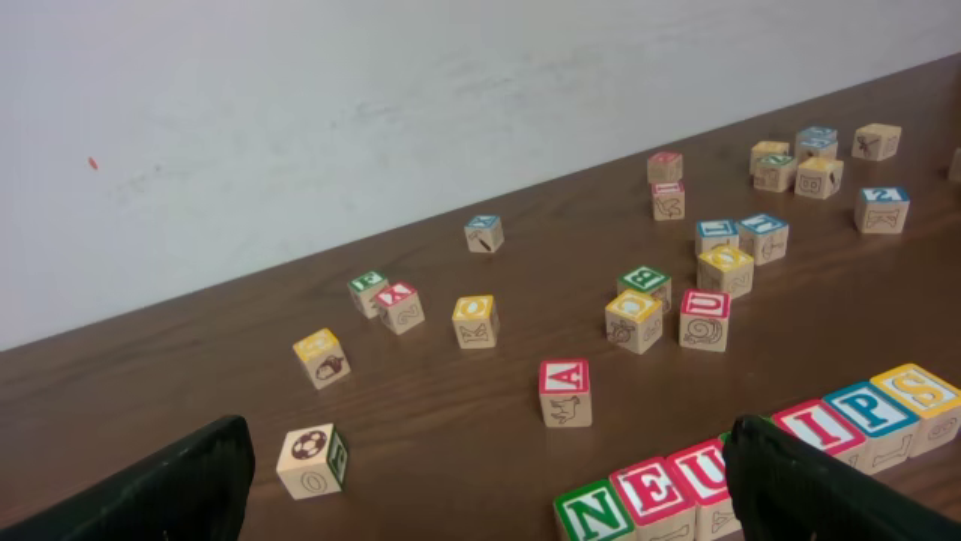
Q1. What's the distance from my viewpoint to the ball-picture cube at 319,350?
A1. 37.2 cm

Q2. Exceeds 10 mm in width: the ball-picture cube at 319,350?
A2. Yes

